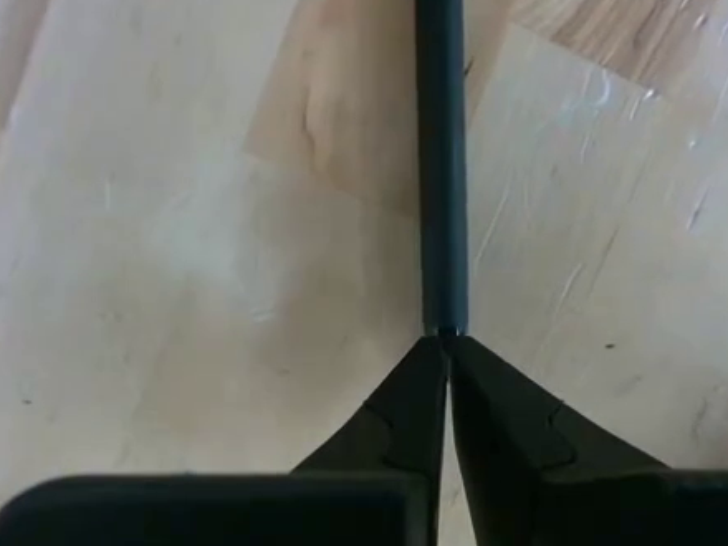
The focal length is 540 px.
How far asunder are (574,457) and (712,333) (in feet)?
0.299

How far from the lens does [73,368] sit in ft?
0.382

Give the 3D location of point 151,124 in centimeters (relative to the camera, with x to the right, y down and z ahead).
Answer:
(-4.3, -3.0, 11.3)

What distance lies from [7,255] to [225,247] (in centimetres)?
4.3

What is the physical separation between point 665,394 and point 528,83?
0.268 ft

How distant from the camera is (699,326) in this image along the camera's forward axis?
0.125 meters

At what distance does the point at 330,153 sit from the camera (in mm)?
116

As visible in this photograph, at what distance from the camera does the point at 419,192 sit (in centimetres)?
11.6

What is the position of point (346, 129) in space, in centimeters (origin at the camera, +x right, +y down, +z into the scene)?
(-0.3, -3.1, 11.5)

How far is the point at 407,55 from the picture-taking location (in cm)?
11.5

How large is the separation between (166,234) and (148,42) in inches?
1.53

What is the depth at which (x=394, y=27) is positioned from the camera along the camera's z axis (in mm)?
114

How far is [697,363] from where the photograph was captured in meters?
0.126

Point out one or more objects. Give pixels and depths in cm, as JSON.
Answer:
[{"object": "pen", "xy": [442, 144], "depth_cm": 11.3}]

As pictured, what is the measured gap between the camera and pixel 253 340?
118 mm
